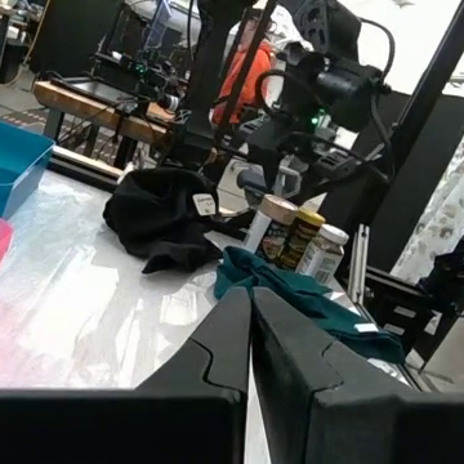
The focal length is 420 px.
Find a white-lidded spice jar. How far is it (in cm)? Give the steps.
Position in the image: (321, 259)
Edges: (308, 245), (339, 261)
Size in pixels = √((339 − 308)² + (261 − 245)²) = 35 px
Real size ≈ 5.3 cm
Depth = focal length × real size ÷ size in pixels = 420 × 5.3 ÷ 35 = 63.6 cm
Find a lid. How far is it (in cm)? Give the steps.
Position in the image: (279, 208)
Edges: (261, 201), (294, 217)
Size in pixels = √((294 − 261)² + (217 − 201)²) = 37 px
Real size ≈ 5.9 cm
Depth = focal length × real size ÷ size in pixels = 420 × 5.9 ÷ 37 = 67.0 cm
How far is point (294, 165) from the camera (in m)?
0.61
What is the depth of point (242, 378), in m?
0.06
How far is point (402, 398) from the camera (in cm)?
3.8
